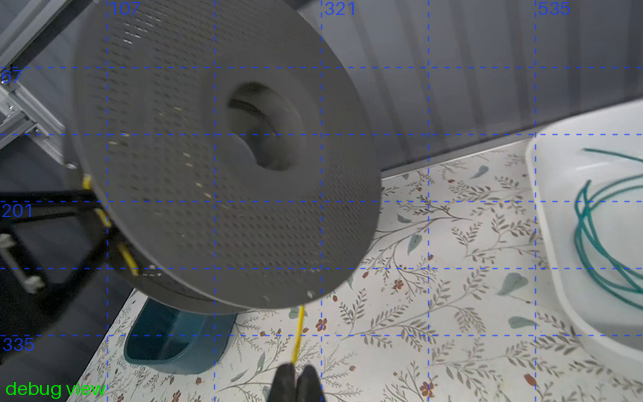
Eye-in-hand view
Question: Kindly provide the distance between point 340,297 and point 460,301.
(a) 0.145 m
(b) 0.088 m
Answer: a

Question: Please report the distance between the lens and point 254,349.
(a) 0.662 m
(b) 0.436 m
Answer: b

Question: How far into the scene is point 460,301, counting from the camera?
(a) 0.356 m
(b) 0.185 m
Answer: a

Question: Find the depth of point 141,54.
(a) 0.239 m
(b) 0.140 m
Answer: b

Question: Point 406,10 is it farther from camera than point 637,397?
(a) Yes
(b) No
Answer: a

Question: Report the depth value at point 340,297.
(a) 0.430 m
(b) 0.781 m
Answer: a

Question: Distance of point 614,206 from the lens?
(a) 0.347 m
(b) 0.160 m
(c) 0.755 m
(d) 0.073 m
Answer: a

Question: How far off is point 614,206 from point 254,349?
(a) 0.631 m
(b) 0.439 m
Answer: b

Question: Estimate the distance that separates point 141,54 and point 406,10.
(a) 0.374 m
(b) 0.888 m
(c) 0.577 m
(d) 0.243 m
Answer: a

